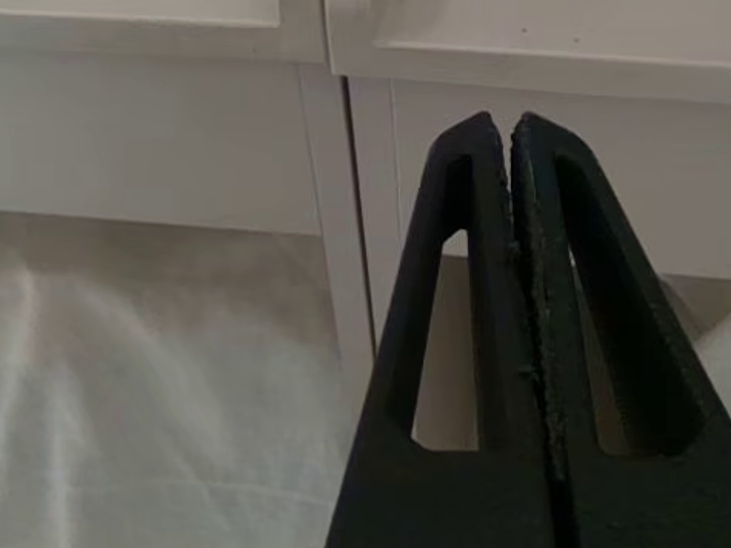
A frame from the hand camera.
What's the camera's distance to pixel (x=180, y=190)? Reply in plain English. From the viewpoint of this photo, pixel (x=180, y=190) is 395 millimeters away.
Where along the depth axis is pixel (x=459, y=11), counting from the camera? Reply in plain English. From the look of it, pixel (x=459, y=11) is 324 millimeters from the camera.
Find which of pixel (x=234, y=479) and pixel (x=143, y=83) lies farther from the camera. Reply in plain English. Of pixel (x=234, y=479) and pixel (x=143, y=83), the one farther from the camera is pixel (x=234, y=479).
